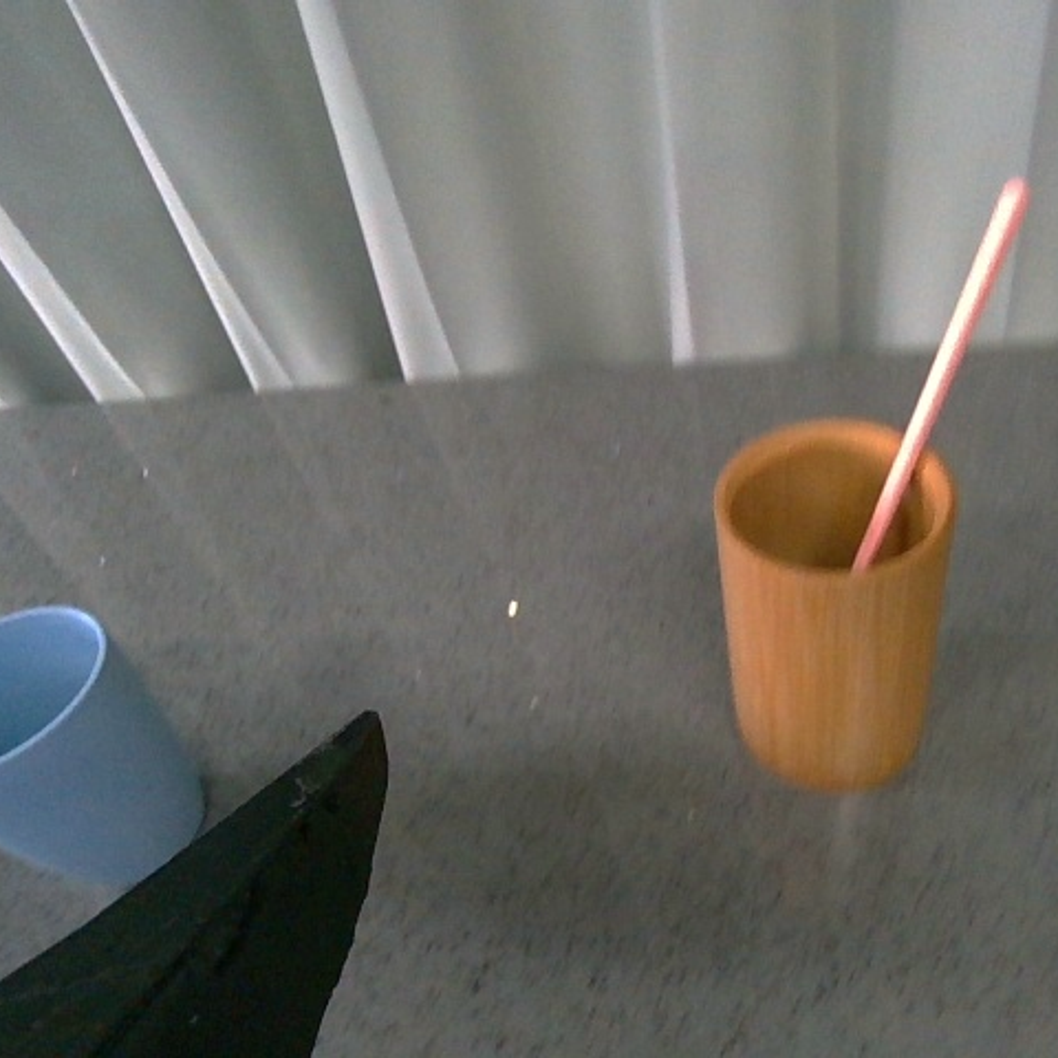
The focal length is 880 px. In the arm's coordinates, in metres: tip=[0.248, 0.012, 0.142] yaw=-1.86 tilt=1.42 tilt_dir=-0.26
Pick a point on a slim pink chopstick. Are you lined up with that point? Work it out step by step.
Slim pink chopstick: at (1015, 197)
Going straight down, the gripper lands: below the picture
Offset right in the picture: about 0.095 m
Offset up in the picture: about 0.199 m
Picture right, in the arm's axes = (cos(yaw), sin(yaw)) = (cos(-1.86), sin(-1.86)) = (-0.285, -0.958)
Picture up, in the arm's axes = (-sin(yaw), cos(yaw)) = (0.958, -0.285)
Move = offset right * picture right + offset up * picture up = 0.095 * (-0.285, -0.958) + 0.199 * (0.958, -0.285) = (0.164, -0.148) m
Target = tip + move = (0.248, 0.012) + (0.164, -0.148) = (0.412, -0.136) m
Length of the move = sqrt(0.164^2 + (-0.148)^2) = 0.221 m
Lined up (within 0.02 m)? 0.221 >= 0.02, so no
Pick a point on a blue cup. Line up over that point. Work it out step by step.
Blue cup: at (73, 776)
Going straight down, the gripper lands: below the picture
Offset right in the picture: about -0.237 m
Offset up in the picture: about 0.121 m
Picture right, in the arm's axes = (cos(yaw), sin(yaw)) = (cos(-1.86), sin(-1.86)) = (-0.285, -0.958)
Picture up, in the arm's axes = (-sin(yaw), cos(yaw)) = (0.958, -0.285)
Move = offset right * picture right + offset up * picture up = -0.237 * (-0.285, -0.958) + 0.121 * (0.958, -0.285) = (0.183, 0.193) m
Target = tip + move = (0.248, 0.012) + (0.183, 0.193) = (0.431, 0.205) m
Length of the move = sqrt(0.183^2 + 0.193^2) = 0.266 m
Already lined up (within 0.02 m)? 0.266 >= 0.02, so no
